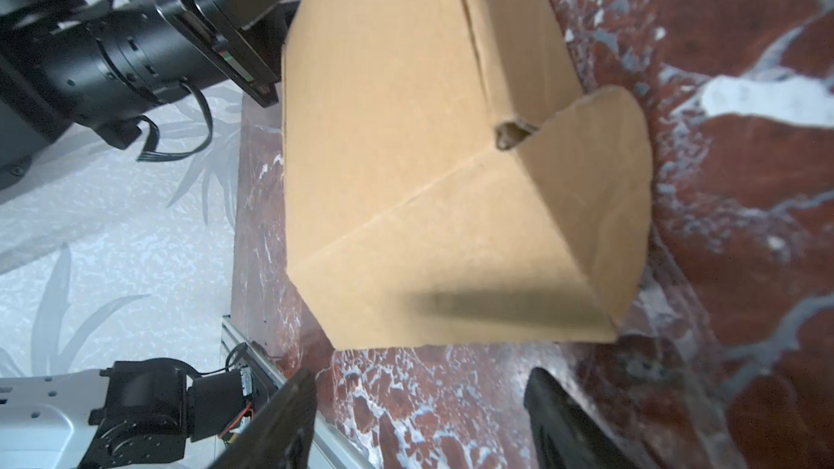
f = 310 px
Question: how far the cardboard near (454, 240) from gripper fingers
Answer: 1.7 in

